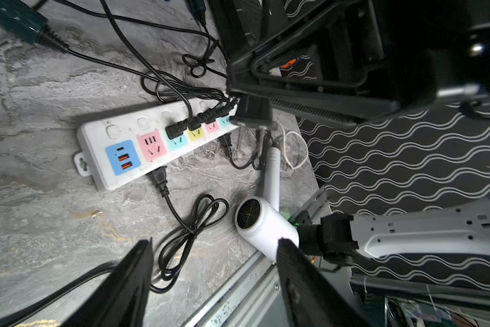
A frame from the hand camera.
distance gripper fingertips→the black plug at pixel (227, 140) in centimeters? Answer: 32.0 cm
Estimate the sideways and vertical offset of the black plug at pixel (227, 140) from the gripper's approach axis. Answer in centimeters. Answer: 2.3 cm right, 10.7 cm down
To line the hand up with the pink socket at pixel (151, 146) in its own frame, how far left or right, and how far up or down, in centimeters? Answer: 8.7 cm left, 4.9 cm down
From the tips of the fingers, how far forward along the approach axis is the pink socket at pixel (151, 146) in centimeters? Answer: 17.9 cm
